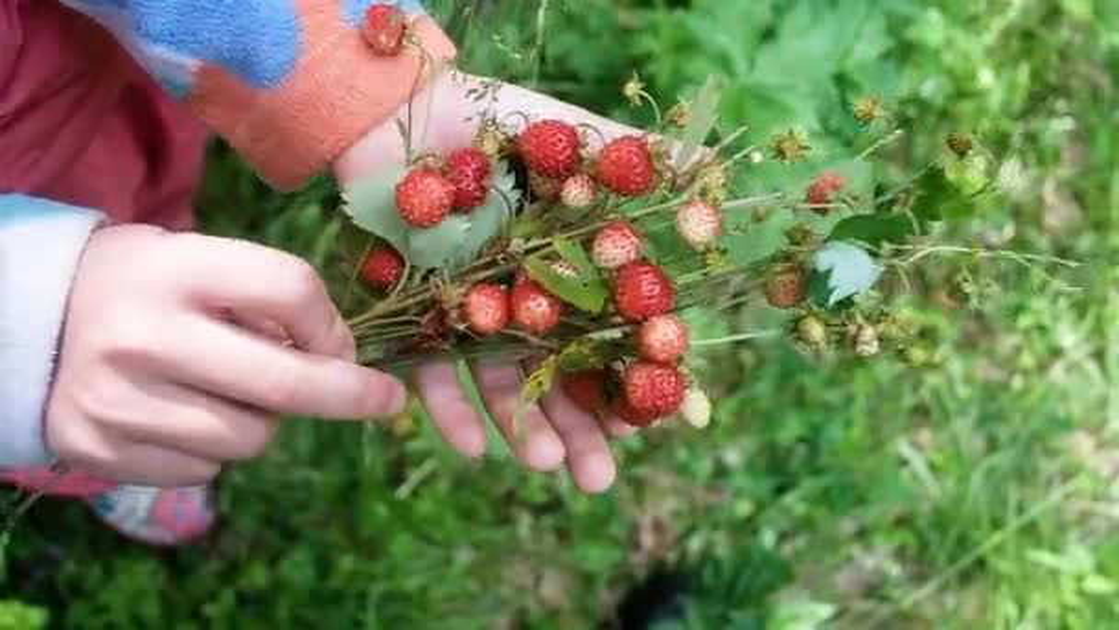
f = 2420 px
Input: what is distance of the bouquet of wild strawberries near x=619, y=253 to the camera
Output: I'd estimate 0.669 m.
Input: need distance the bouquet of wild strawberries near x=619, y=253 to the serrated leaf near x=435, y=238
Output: Around 0.052 m.
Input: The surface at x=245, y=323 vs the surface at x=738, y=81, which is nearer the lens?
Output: Should be the surface at x=245, y=323.
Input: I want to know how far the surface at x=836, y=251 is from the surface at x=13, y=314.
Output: They're about 0.227 m apart.
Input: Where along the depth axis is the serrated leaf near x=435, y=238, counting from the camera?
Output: Its depth is about 0.674 m.
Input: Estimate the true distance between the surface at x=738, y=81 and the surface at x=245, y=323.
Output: I'd say 0.371 m.
